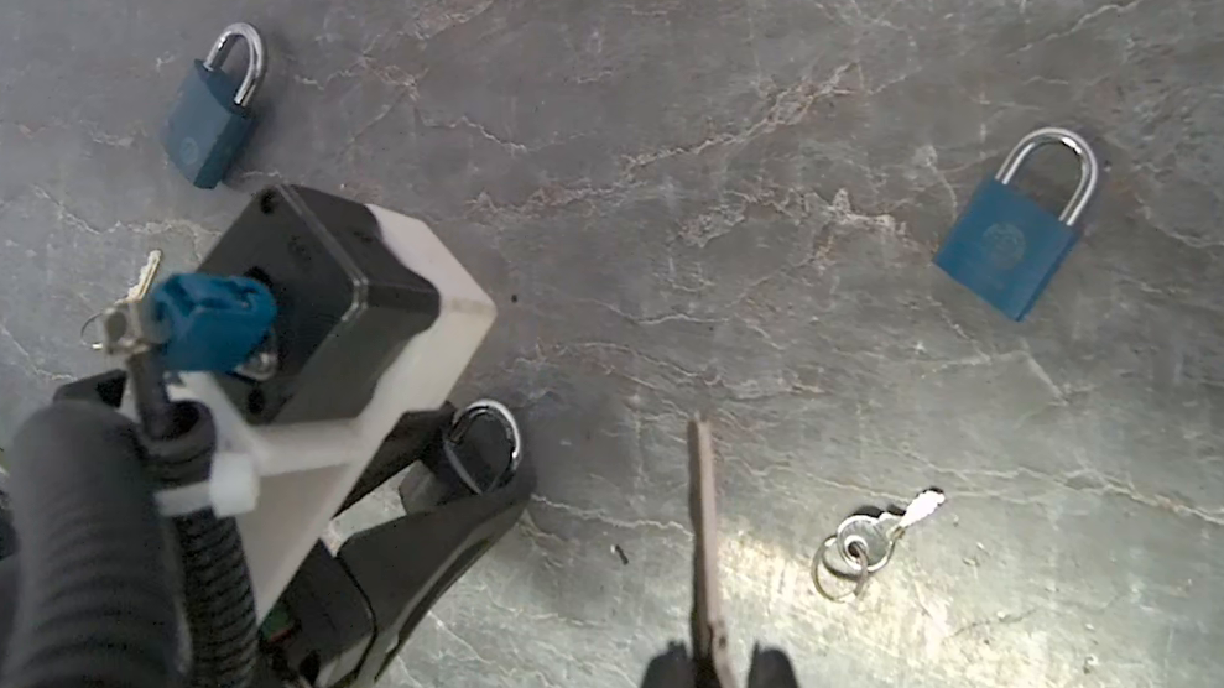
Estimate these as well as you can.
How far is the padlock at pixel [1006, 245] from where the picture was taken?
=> about 197 millimeters
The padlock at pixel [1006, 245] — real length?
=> about 43 millimeters
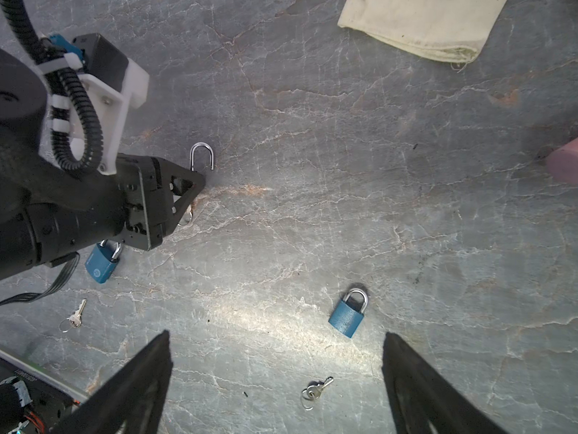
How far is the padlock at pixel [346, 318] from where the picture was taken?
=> about 228 millimeters
